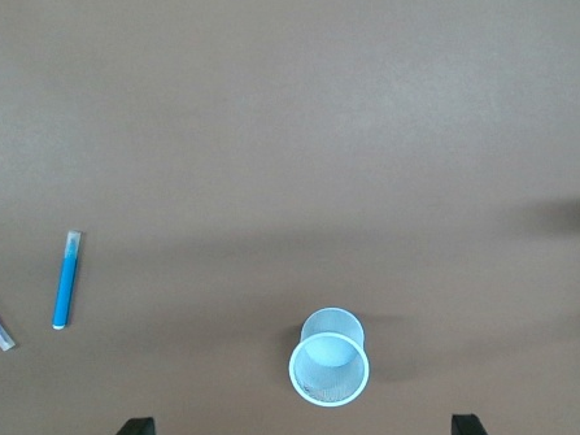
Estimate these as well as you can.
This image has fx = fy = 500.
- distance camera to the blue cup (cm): 65
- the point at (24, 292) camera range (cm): 69
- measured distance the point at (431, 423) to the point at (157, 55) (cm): 59
